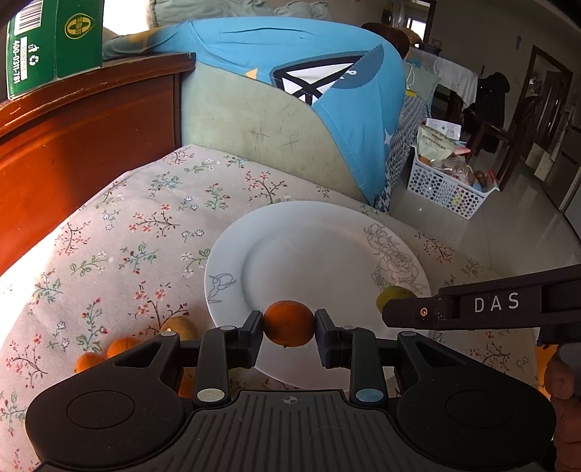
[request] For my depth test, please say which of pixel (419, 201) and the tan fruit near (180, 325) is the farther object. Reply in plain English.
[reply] Pixel (419, 201) is deeper.
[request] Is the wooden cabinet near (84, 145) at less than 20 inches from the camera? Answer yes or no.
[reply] yes
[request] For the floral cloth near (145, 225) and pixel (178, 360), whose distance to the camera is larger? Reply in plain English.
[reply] I'd go with the floral cloth near (145, 225).
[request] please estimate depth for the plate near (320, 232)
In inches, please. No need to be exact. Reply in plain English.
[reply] About 11 inches from the camera.
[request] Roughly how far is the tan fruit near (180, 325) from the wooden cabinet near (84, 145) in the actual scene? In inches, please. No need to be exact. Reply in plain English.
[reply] Estimated: 10 inches.
